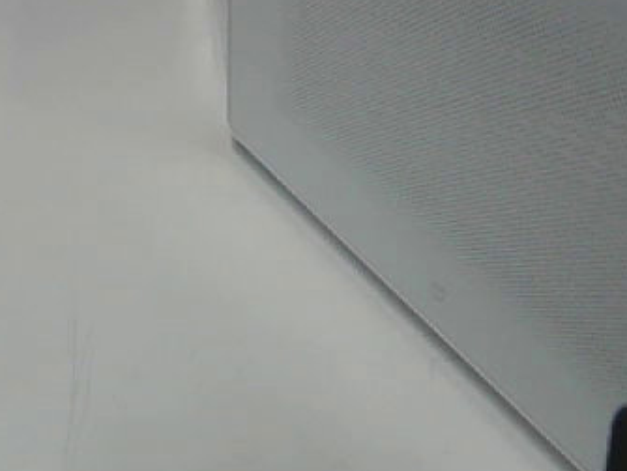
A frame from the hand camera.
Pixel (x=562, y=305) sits 37.4 cm from the camera.
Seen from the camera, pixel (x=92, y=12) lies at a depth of 65.1 cm.
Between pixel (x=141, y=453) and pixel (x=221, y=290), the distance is 10.3 cm.
